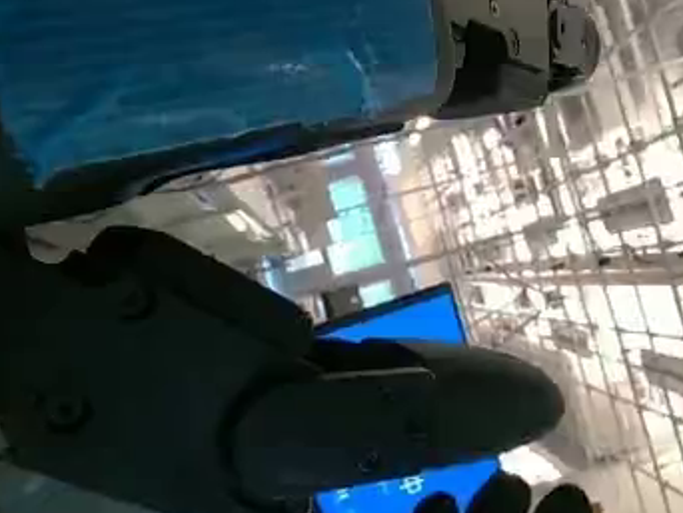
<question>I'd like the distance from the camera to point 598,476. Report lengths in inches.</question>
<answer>226.7</answer>
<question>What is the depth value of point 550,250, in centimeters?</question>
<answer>594.3</answer>
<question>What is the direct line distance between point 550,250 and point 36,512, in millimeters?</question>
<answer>5296</answer>
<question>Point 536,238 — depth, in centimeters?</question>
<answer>589.9</answer>
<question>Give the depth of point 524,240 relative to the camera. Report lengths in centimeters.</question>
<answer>594.8</answer>
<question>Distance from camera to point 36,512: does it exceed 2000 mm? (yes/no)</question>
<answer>no</answer>
